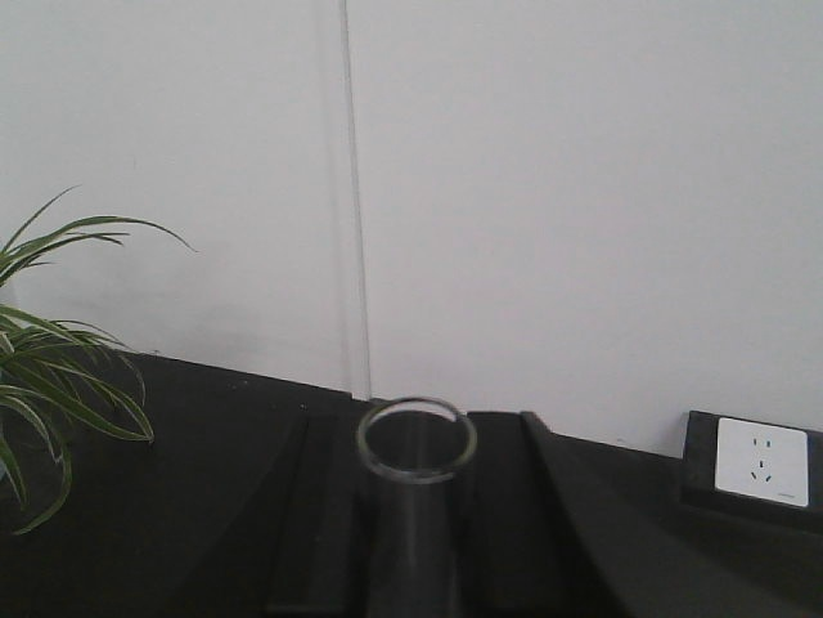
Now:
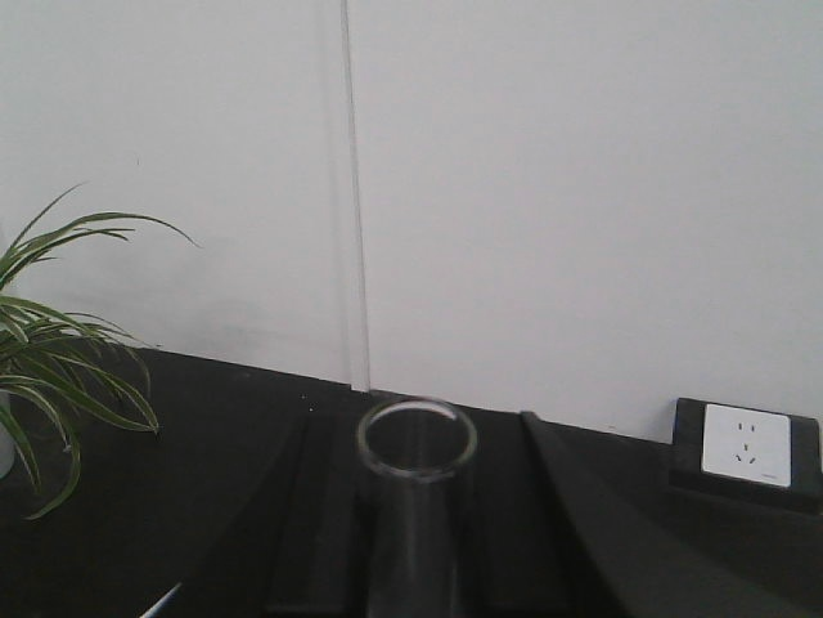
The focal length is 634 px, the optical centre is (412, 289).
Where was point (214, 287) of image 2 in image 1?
[211, 292]
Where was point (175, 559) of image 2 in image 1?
[166, 579]
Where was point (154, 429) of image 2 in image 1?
[149, 438]
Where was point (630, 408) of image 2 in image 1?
[640, 421]
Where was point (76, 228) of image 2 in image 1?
[69, 232]
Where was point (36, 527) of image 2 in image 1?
[24, 543]
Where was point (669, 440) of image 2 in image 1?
[680, 455]
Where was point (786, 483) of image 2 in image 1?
[804, 503]
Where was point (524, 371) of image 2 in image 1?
[529, 381]
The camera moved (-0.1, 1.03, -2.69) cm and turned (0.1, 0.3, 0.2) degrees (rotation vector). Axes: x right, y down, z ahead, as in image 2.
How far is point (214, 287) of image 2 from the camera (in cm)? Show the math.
In image 1: (211, 292)
Lens distortion: small
Without the rotation = (211, 292) rotated by (-0.1, -0.3, -0.2) degrees = (207, 294)
Parallax in x = 207 - 214 = -7 px, too small to triangulate
Depth by eye ~ 103.3 cm
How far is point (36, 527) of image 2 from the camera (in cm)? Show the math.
In image 1: (24, 543)
Lens distortion: small
Without the rotation = (24, 543) rotated by (-0.1, -0.3, -0.2) degrees = (20, 546)
Parallax in y = 546 - 527 = 19 px
Pixels from centre = 546 - 289 = 257 px
Depth = (focal length * move down - pixels from centre * move ahead) / parallax = (634 * 1.03 - 257 * (-2.69)) / 19 = (653.02 - (-691.33)) / 19 = 1344.35 / 19 = 70.8 cm
